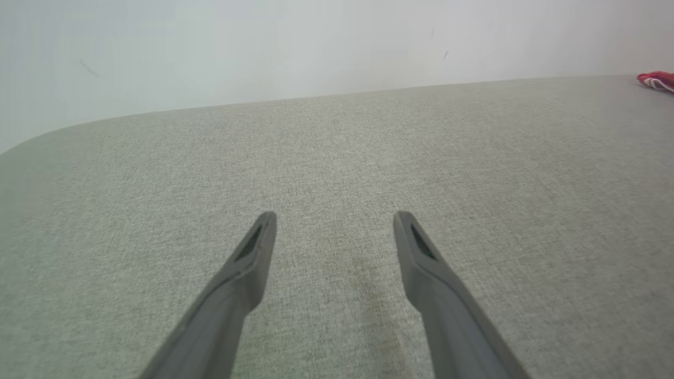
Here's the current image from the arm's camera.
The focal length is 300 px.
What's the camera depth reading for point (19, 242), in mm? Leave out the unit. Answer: 153
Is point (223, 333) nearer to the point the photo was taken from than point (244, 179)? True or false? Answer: True
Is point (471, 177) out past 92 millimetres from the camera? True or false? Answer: True
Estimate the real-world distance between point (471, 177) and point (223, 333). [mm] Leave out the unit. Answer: 168
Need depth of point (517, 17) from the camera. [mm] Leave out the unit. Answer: 489
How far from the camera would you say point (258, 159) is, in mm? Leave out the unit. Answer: 207
